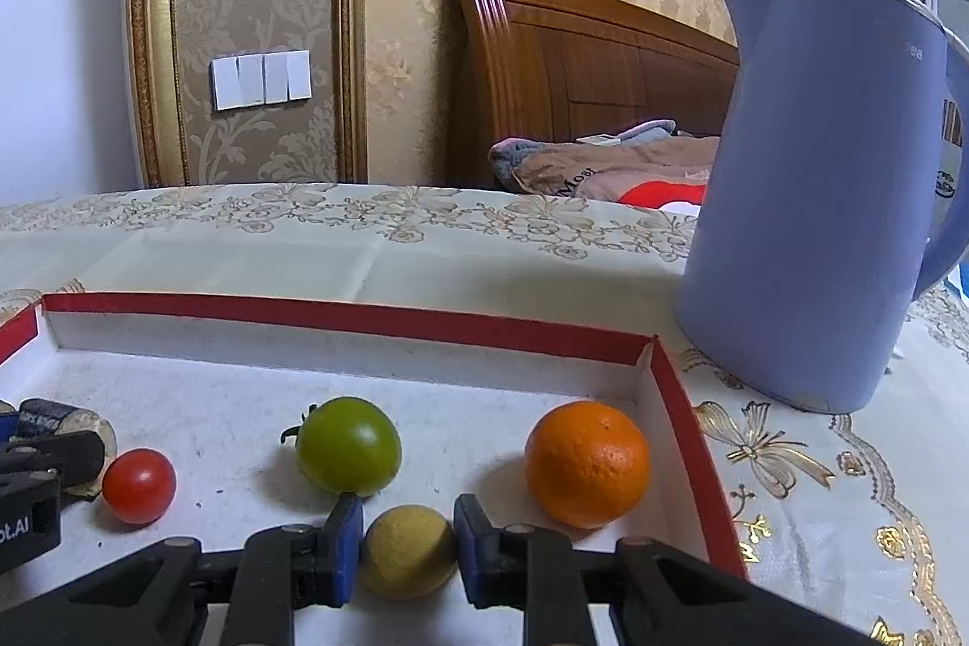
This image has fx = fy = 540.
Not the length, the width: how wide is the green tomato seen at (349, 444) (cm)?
3.7 centimeters.
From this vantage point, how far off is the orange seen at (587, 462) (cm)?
15.8 centimeters.
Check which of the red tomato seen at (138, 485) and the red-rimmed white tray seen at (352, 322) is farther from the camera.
The red-rimmed white tray.
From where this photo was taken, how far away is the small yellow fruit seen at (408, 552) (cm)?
12.5 centimeters.
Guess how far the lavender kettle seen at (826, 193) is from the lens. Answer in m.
0.187 meters.
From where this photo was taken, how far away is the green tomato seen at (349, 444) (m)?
0.169 meters.
